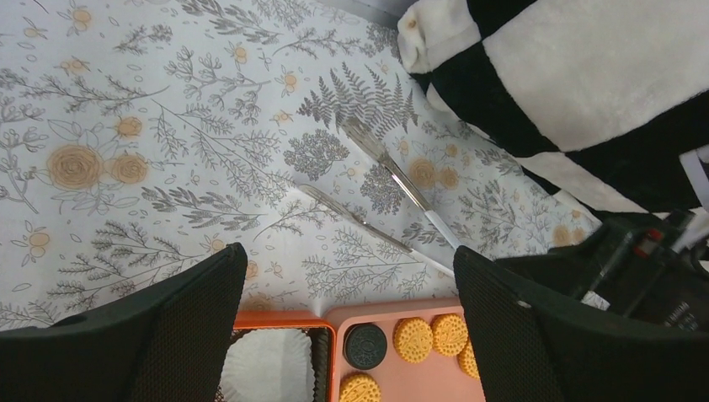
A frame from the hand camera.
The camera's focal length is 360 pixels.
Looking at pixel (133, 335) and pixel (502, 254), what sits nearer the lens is pixel (133, 335).
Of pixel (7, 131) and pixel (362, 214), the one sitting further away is pixel (362, 214).
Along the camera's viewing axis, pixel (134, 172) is 0.330 m out.
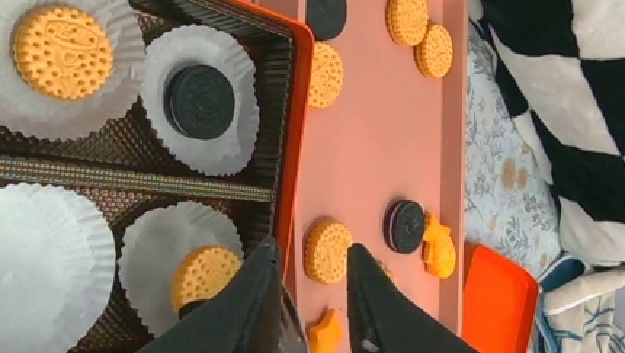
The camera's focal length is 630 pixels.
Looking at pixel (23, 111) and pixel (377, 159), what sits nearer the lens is pixel (23, 111).
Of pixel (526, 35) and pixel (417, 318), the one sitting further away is pixel (526, 35).
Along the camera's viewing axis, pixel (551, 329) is 0.812 m out.
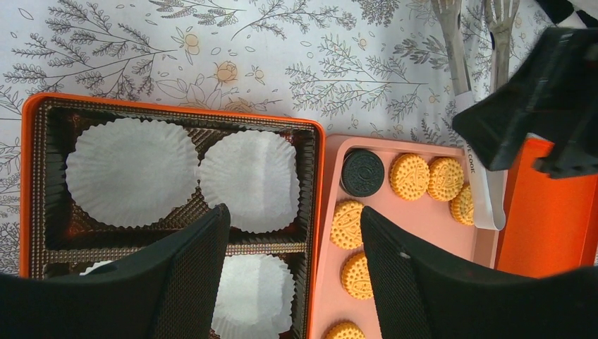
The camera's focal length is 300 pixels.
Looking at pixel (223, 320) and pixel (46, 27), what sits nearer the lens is pixel (46, 27).
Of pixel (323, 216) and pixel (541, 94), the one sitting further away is pixel (323, 216).
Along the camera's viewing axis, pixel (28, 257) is 0.192 m out.
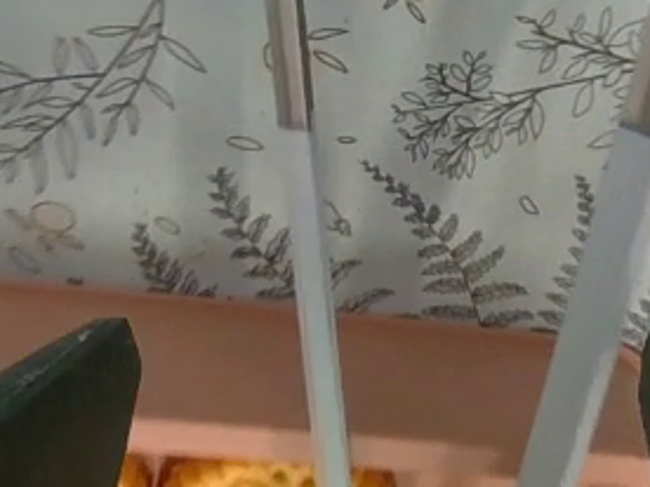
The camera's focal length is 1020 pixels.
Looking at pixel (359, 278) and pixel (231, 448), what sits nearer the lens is pixel (231, 448).
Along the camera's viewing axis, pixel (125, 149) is 0.197 m out.
